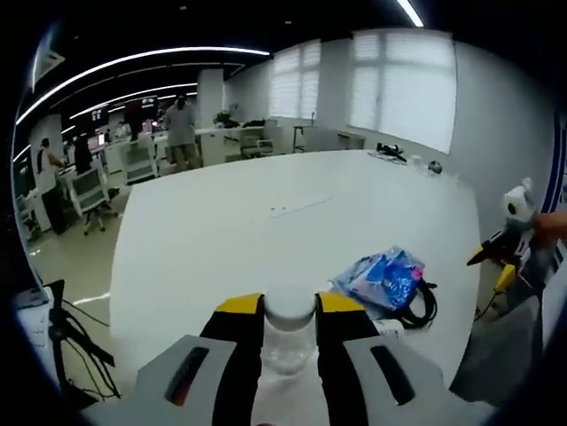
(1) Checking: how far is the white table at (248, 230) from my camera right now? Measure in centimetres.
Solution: Its depth is about 46.8 cm.
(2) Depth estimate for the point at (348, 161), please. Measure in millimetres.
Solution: Estimated at 1139 mm.
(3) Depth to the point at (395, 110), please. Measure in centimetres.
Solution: The point at (395, 110) sits about 202.8 cm away.
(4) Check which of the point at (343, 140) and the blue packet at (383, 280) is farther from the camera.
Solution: The point at (343, 140) is deeper.
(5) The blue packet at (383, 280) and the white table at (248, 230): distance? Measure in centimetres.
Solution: 33.2 cm or so.
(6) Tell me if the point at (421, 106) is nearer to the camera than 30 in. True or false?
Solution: False
